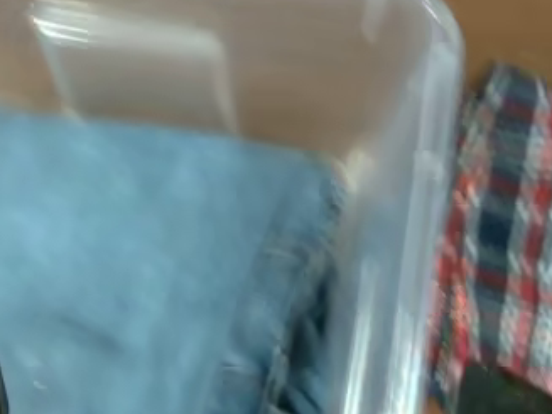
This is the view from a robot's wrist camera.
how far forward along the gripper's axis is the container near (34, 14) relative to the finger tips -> Approx. 192mm.
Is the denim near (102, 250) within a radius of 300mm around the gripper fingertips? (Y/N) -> Y.
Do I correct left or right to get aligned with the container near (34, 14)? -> Left.
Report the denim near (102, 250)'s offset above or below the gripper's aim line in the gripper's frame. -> 61mm down.
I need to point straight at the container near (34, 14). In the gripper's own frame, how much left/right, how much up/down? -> 100mm to the left and 37mm up.
